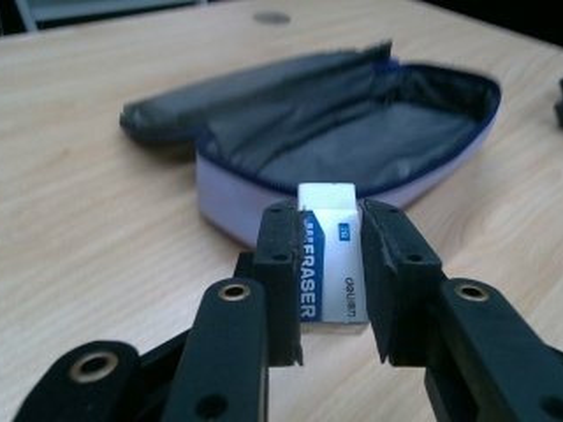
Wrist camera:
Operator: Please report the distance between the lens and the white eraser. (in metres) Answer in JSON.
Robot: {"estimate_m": 0.099}
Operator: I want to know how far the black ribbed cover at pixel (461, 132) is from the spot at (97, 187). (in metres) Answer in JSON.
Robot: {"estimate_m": null}
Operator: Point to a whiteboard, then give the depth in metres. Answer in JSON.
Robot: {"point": null, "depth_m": null}
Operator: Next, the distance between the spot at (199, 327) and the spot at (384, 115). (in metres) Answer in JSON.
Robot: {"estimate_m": 0.285}
